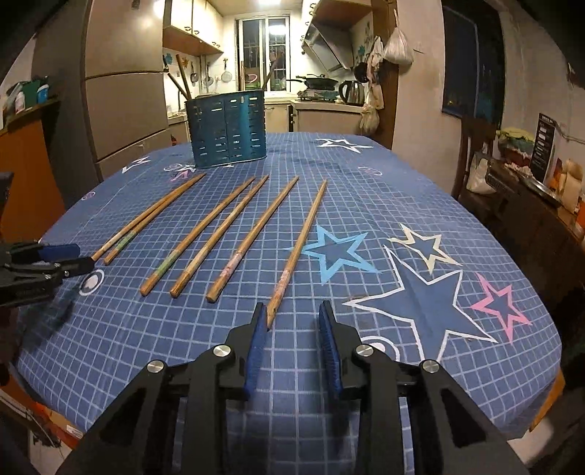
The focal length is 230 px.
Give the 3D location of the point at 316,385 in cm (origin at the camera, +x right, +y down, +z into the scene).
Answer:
(1.3, 7.2, 10.2)

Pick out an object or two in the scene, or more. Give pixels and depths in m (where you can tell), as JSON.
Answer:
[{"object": "blue star-print tablecloth", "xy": [402, 201], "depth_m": 0.266}, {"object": "fridge", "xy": [124, 110], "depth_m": 0.613}, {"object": "blue slotted utensil holder", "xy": [229, 128], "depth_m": 0.359}, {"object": "dark sideboard", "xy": [526, 214]}]

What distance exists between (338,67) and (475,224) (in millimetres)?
2308

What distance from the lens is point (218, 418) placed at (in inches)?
1.86

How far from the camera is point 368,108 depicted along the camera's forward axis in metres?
1.123

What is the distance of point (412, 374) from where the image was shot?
0.066 meters

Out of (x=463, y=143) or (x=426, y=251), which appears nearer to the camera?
(x=426, y=251)

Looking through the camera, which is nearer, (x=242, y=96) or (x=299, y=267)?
(x=299, y=267)

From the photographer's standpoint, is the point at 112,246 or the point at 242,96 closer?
the point at 112,246

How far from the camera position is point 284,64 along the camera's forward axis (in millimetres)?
2503

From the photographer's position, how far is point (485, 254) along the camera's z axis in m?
0.178

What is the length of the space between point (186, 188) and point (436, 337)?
0.353 m

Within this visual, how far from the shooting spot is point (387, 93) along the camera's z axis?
3.391ft

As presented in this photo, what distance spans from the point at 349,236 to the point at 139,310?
0.623 ft

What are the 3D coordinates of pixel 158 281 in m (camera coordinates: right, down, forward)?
(-0.111, 0.027, 0.162)

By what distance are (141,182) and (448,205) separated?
21.46 inches

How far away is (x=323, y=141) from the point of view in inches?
20.88

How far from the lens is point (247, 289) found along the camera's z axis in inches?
6.20
